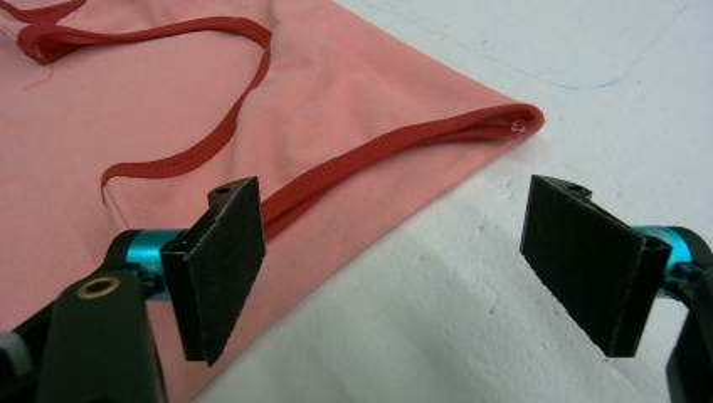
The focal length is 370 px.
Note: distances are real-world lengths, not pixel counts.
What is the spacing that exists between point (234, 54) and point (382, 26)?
9.7 cm

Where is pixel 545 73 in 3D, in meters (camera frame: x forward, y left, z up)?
(0.206, -0.107, 0.073)

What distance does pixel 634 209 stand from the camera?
5.78 inches

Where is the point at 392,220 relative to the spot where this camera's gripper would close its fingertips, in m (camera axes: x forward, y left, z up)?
(0.031, -0.005, -0.001)

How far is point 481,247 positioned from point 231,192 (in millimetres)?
94

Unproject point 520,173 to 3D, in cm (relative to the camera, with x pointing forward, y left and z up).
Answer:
(15.9, -7.2, 1.2)

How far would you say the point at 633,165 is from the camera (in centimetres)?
16.2

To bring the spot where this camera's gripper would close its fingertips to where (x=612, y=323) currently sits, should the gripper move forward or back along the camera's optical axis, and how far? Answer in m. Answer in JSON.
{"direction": "back", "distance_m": 0.040}

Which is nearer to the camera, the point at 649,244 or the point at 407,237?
the point at 649,244

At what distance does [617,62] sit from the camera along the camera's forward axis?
0.211m

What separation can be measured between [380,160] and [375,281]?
0.178 feet

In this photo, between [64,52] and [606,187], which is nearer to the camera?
[606,187]

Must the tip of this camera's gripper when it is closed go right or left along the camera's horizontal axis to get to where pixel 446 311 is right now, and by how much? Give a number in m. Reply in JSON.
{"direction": "right", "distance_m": 0.021}

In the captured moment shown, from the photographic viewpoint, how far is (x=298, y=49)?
195mm

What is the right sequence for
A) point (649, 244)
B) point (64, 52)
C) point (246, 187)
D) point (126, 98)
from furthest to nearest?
point (64, 52)
point (126, 98)
point (246, 187)
point (649, 244)

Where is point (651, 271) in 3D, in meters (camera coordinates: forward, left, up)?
(0.066, -0.054, -0.013)

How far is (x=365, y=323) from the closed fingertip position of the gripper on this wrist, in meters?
0.035

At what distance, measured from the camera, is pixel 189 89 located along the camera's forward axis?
0.637 ft

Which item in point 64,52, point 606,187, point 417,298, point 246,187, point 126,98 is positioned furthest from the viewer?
point 64,52

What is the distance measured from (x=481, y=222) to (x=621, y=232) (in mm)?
75

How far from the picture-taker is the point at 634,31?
0.768 feet

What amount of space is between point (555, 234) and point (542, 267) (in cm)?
1.0

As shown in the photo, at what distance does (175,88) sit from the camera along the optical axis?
195 millimetres

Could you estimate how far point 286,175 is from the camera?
153 millimetres

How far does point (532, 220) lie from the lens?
9.7cm

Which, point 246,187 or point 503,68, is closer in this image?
point 246,187
